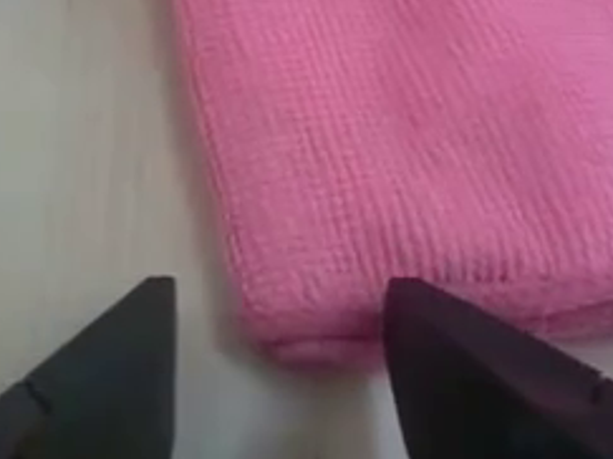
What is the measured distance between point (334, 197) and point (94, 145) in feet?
0.12

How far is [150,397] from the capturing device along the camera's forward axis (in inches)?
3.19

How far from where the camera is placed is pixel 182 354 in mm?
109

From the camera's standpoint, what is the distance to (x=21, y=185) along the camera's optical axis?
0.11 m

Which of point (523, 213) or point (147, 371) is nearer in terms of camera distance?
point (147, 371)

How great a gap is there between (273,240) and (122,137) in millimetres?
28

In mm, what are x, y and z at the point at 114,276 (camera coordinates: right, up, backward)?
(-26, -6, -110)

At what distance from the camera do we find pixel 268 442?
4.26 inches

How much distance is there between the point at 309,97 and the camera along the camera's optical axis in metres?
0.13

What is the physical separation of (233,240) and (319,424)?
2.7 cm

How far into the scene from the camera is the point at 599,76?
5.42 inches

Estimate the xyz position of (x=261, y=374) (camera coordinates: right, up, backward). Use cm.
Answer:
(-0.6, -1.9, -11.2)

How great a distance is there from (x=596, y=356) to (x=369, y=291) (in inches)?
1.64

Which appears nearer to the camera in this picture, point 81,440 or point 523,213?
point 81,440

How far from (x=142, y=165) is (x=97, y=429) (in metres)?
0.06

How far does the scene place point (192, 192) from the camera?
120 mm

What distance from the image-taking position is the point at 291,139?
12.2cm

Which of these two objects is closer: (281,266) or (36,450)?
(36,450)

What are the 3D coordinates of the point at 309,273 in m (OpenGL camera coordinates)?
(0.000, -0.006, -0.113)

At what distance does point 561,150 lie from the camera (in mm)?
127

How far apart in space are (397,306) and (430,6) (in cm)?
5.8
